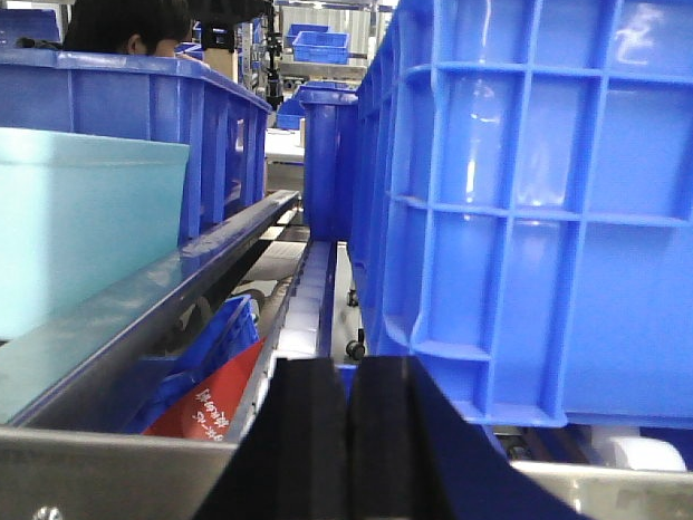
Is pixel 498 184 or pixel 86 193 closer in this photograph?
pixel 498 184

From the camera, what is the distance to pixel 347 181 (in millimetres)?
633

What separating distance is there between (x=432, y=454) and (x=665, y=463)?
219mm

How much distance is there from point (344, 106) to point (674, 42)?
439mm

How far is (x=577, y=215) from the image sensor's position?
0.200 m

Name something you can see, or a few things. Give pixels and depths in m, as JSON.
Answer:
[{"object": "blue bin", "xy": [70, 229], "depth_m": 0.292}]

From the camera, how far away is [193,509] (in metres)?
0.182

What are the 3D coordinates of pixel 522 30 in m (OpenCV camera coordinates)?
(0.060, -0.078, 0.187)

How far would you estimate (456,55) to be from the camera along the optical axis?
0.192 m

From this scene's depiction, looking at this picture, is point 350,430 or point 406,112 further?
point 406,112

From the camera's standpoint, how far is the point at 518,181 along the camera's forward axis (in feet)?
0.653

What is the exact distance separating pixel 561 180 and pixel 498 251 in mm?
34

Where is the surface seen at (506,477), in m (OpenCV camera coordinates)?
(0.021, 0.028, 0.073)

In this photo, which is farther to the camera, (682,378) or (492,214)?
(682,378)

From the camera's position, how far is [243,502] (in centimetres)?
7.2

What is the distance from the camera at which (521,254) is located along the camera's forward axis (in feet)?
0.674

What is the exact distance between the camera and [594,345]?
0.750 feet
